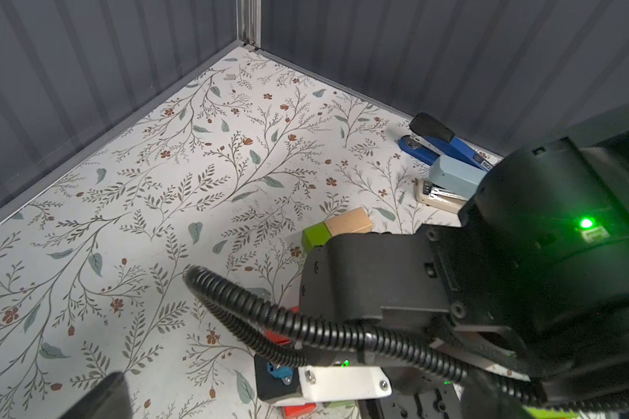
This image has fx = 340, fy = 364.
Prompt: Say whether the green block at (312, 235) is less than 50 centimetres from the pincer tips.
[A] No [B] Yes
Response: B

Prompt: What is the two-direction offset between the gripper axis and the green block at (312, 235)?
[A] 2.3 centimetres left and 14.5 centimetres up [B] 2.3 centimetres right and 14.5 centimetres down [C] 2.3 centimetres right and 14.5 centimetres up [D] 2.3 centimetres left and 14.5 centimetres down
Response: B

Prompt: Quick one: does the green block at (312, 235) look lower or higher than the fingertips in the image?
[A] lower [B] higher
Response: B

